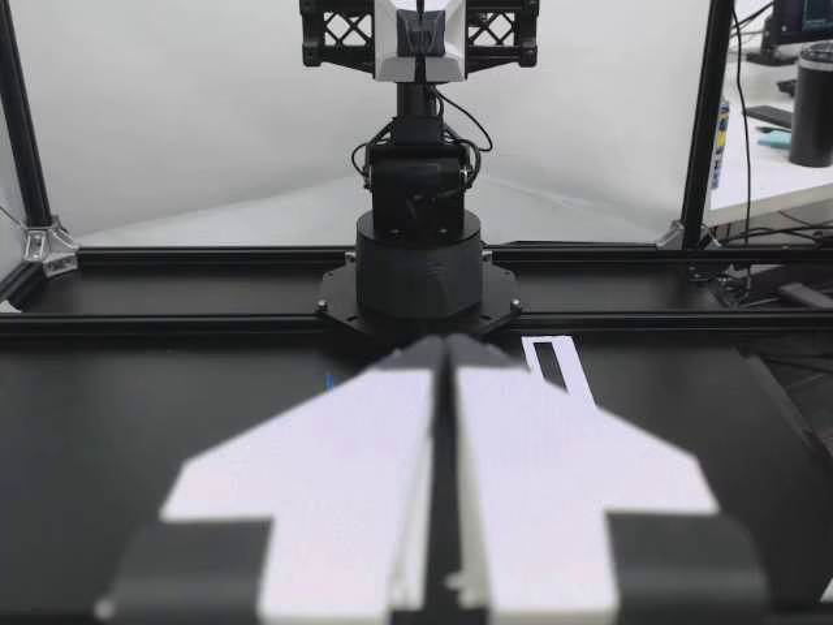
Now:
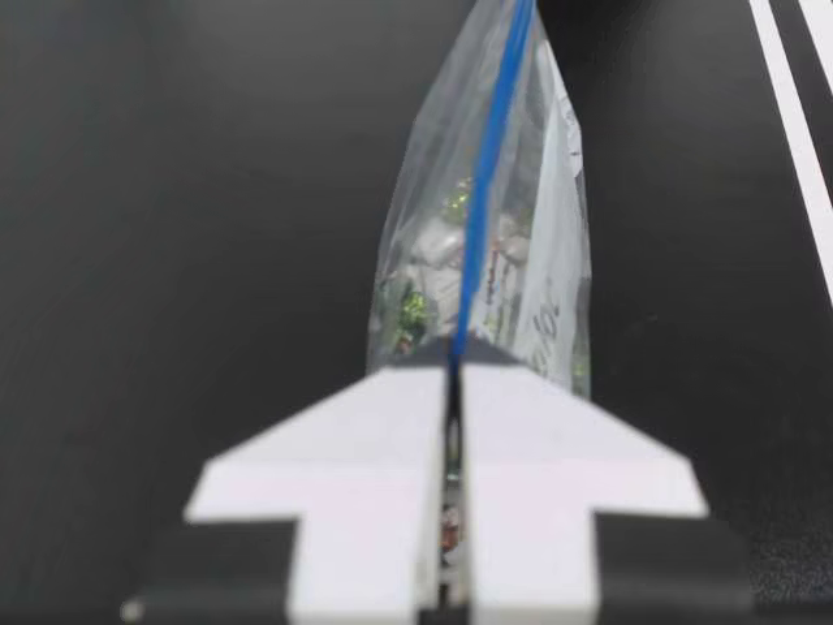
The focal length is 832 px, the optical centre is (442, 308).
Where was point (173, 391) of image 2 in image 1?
out of view
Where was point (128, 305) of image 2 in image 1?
out of view
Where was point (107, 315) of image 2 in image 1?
out of view
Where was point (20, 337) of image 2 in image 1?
out of view
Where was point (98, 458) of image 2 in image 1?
out of view
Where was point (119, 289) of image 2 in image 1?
out of view
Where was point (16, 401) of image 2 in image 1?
out of view
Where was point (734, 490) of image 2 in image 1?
out of view
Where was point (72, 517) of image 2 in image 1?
out of view
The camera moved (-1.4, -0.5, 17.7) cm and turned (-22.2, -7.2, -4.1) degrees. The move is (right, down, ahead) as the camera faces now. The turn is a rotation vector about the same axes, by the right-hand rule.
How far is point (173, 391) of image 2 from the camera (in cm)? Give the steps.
Same point in image 1: out of view, so can't triangulate
Depth ≈ 30.2 cm
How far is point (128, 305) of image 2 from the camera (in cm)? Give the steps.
Same point in image 1: out of view, so can't triangulate
Depth ≈ 32.8 cm
